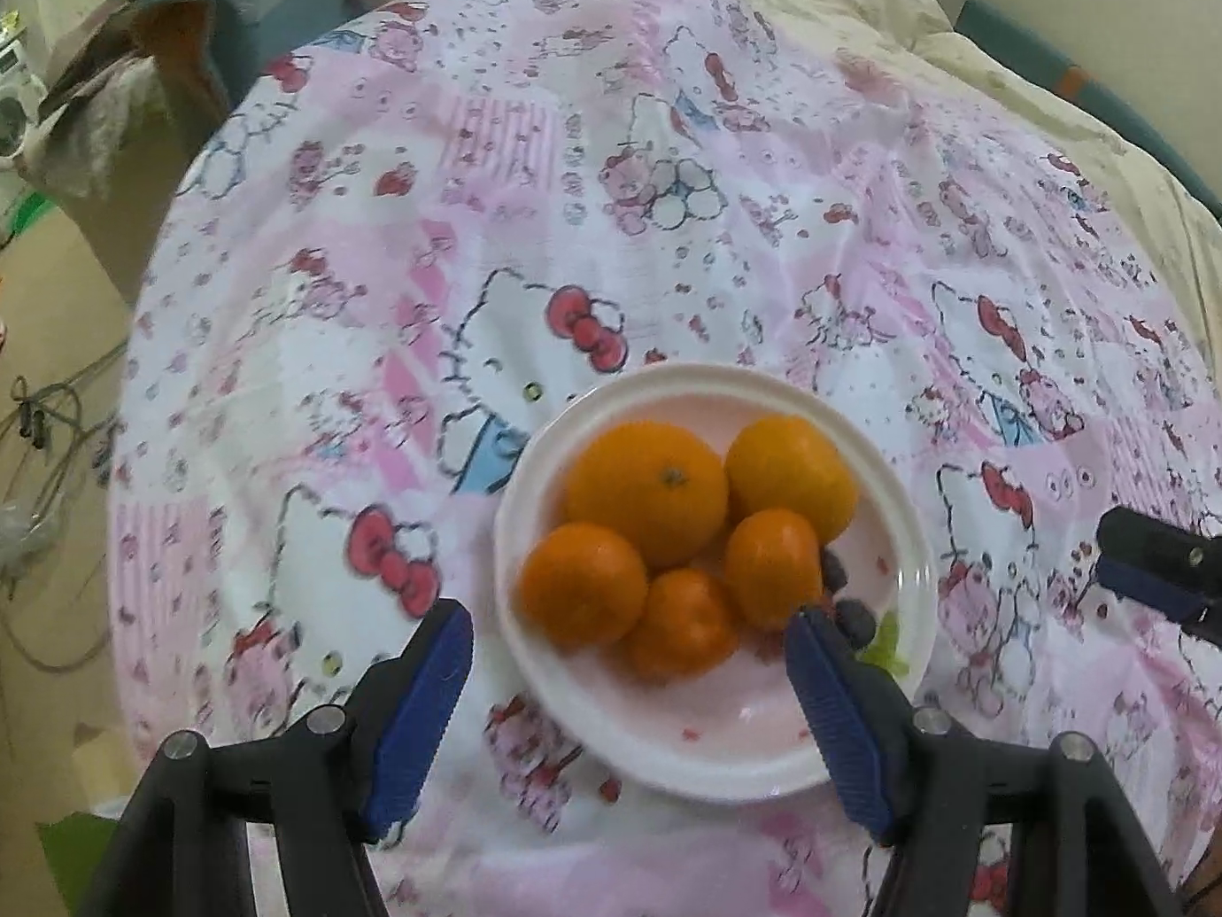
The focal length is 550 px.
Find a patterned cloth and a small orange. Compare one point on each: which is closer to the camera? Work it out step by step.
Patterned cloth: at (537, 179), depth ≈ 32.8 cm
Small orange: at (581, 587), depth ≈ 18.0 cm
Comparison: 18.0 < 32.8
Closer to the camera: small orange
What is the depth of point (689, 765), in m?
0.179
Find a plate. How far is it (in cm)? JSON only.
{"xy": [723, 735], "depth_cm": 19.8}
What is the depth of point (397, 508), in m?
0.209
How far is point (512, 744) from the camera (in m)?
0.183
